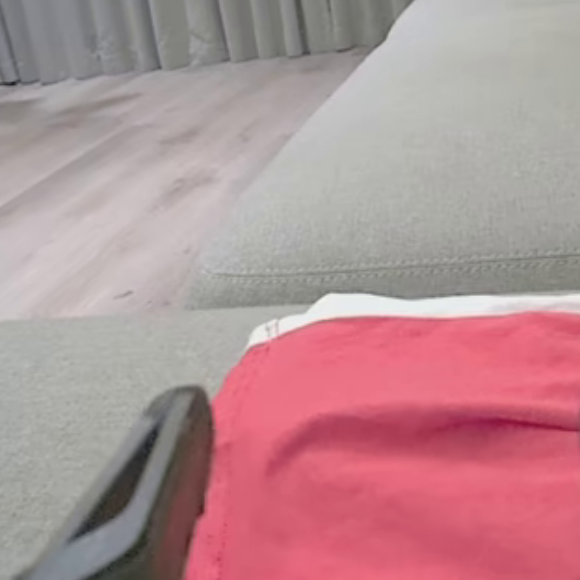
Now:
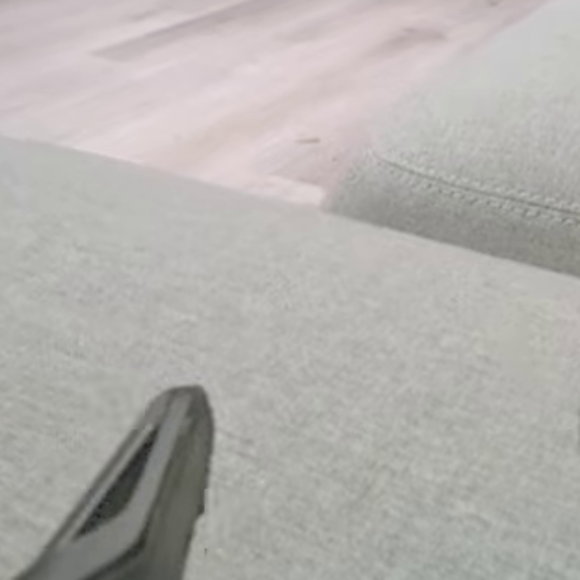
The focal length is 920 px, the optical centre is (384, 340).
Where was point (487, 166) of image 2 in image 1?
[288, 257]
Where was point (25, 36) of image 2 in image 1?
out of view
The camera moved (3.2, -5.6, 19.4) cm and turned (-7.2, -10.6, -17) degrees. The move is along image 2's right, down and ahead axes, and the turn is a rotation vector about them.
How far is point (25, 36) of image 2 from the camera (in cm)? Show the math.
Same point in image 1: out of view, so can't triangulate
Depth ≈ 185.0 cm
